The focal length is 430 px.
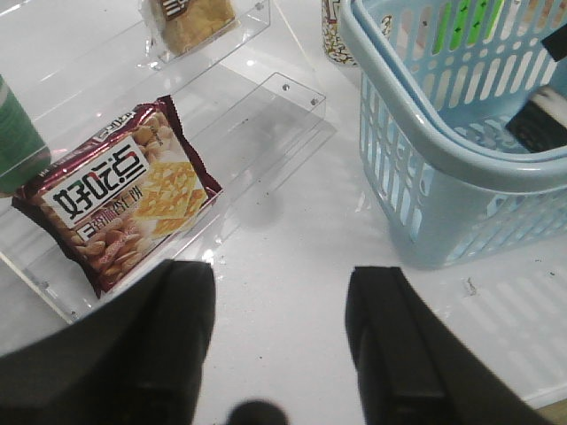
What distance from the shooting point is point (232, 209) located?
1.490 feet

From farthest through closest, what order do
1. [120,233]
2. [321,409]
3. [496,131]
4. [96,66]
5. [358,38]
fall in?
[96,66] → [496,131] → [120,233] → [321,409] → [358,38]

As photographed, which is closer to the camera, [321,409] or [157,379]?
[157,379]

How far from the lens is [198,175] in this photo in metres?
0.416

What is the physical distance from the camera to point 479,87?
48.0 cm

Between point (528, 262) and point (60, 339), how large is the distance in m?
0.425

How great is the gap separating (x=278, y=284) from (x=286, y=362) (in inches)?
2.74

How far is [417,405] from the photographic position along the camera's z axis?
0.234ft

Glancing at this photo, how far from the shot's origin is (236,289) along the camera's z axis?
0.401 meters

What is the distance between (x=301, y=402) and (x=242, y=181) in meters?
0.230

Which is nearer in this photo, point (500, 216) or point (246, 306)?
point (500, 216)

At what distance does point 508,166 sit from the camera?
0.237 metres

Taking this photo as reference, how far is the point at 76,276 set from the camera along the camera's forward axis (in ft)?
1.355

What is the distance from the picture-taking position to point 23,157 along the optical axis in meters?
0.330

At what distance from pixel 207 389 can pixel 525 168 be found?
281 mm

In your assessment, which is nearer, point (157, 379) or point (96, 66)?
point (157, 379)

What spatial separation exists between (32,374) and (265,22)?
47.0 cm

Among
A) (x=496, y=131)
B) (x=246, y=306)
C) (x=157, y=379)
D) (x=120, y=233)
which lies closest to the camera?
(x=157, y=379)

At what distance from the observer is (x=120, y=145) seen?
34.4 centimetres

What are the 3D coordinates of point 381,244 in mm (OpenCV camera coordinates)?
(95, 51, 423)

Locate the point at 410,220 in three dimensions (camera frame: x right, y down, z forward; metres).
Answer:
(0.110, 0.024, 0.380)

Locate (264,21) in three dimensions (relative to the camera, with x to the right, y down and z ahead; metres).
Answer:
(-0.022, -0.189, 0.482)

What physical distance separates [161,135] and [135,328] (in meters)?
0.305
